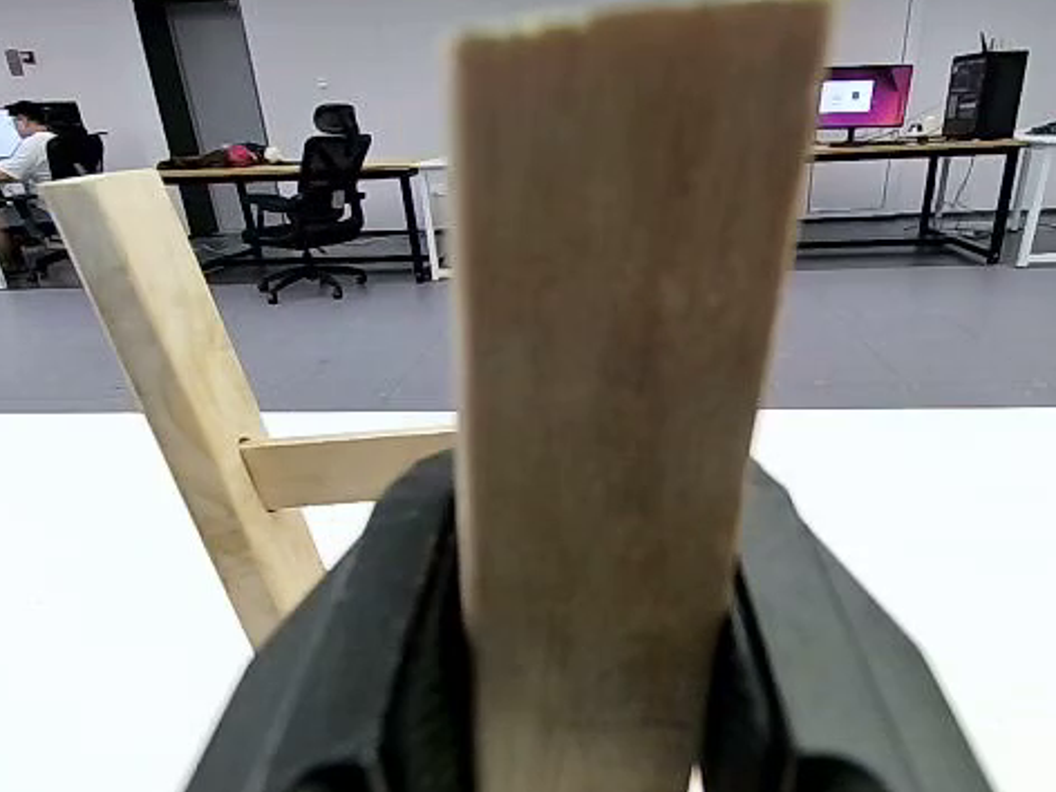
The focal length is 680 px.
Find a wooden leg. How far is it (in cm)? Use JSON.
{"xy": [117, 222], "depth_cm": 14.4}
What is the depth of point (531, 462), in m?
0.058
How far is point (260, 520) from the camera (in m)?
0.182
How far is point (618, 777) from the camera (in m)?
0.070
